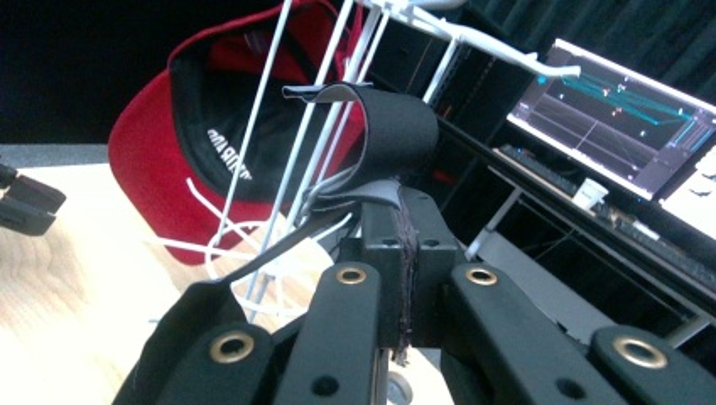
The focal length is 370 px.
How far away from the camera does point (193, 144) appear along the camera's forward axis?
36.6cm

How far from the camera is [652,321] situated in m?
1.598

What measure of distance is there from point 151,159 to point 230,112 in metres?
0.092

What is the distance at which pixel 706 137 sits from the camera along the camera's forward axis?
1.192 m

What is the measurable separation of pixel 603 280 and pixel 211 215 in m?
1.863

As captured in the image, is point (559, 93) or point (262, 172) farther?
point (559, 93)

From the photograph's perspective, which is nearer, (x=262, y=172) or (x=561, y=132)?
(x=262, y=172)

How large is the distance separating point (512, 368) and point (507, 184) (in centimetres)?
211.7

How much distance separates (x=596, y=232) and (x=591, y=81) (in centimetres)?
69.9

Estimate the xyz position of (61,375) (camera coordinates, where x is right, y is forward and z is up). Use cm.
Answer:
(-27.3, 33.7, -16.0)

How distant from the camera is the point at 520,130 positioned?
58.95 inches

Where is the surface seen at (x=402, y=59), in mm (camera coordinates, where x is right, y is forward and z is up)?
(201, 1628, 632)

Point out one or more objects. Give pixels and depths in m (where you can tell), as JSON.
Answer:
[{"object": "cap", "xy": [159, 152], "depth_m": 0.358}, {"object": "strap", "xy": [397, 127]}, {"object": "rack wires", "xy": [303, 169]}, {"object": "lit monitor", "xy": [623, 108], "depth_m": 1.301}]

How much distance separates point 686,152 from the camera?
1224mm

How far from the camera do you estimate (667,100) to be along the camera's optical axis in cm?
123.5

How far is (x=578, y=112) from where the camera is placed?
1.378 metres

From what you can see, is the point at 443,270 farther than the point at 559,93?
No

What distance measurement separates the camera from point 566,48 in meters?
1.373
